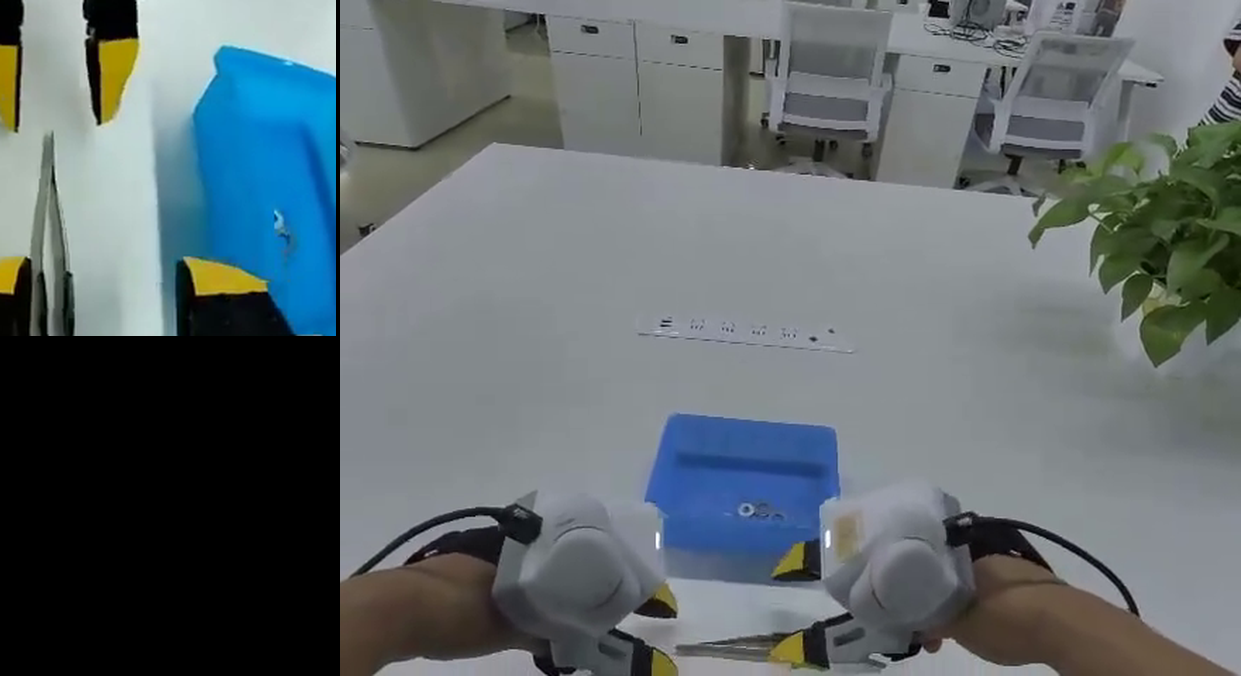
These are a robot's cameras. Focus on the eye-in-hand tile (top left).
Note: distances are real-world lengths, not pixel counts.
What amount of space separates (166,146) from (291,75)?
9.6 cm

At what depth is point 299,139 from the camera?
25.2 centimetres

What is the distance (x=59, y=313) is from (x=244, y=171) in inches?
4.17

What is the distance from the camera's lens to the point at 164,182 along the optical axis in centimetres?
19.2

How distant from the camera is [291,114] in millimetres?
244

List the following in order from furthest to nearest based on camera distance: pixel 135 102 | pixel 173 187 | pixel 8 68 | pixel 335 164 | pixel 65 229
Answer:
pixel 335 164 > pixel 135 102 > pixel 173 187 > pixel 65 229 > pixel 8 68

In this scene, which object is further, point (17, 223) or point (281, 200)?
point (281, 200)

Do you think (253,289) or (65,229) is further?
(65,229)

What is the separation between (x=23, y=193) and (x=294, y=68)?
0.179m

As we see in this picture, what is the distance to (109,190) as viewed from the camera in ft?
0.579

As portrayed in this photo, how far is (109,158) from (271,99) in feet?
0.391

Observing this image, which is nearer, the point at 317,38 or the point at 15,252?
the point at 15,252

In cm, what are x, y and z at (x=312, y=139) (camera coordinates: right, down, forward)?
(11.4, -1.9, 25.3)

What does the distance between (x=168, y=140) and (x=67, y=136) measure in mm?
61

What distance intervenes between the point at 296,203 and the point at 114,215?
122 millimetres

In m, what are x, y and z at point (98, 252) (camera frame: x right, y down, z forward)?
(-0.032, 0.041, 0.158)

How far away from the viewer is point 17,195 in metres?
0.155

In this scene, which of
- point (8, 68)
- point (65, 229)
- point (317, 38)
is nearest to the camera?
point (8, 68)

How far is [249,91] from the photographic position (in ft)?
0.709

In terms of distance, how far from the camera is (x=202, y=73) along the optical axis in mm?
252

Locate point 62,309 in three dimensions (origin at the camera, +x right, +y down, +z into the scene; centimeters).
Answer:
(-4.3, 6.4, 13.8)

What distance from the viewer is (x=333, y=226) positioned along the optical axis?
0.219 metres

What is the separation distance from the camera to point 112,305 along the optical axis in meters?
0.148
